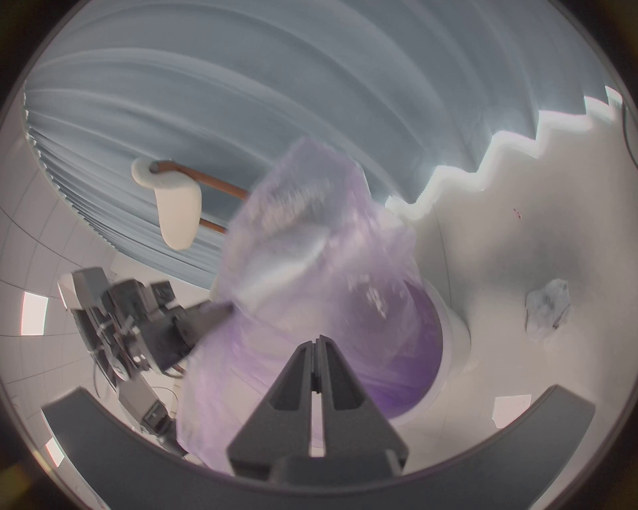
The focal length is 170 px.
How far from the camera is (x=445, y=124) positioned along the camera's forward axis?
0.285 m

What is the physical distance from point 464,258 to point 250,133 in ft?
2.250

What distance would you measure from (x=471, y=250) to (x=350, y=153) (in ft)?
1.391

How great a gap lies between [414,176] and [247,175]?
1.913ft

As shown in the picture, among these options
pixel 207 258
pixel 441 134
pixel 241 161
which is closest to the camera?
pixel 441 134

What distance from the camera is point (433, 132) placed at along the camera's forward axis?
335mm

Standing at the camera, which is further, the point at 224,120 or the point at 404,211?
the point at 404,211

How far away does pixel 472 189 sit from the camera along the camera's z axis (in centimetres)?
40.5

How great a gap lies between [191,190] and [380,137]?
55.1cm

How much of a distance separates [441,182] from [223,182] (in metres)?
0.726

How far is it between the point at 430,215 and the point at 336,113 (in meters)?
0.441

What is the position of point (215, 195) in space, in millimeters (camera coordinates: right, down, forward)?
(-406, -238, 595)

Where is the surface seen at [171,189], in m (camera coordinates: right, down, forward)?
(-0.363, -0.165, 0.330)

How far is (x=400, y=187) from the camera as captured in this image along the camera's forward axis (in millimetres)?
528

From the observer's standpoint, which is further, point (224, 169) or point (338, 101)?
point (224, 169)

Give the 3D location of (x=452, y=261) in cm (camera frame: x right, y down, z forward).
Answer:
(37.5, 1.5, 40.9)

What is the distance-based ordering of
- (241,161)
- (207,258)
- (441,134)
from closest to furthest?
(441,134) → (241,161) → (207,258)

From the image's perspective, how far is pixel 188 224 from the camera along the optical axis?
549mm

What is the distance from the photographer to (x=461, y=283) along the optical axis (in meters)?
0.366

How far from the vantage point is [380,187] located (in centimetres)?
56.2

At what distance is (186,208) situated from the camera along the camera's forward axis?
472 mm

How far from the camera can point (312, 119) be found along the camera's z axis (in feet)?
1.185

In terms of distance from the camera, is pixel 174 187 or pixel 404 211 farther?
pixel 404 211
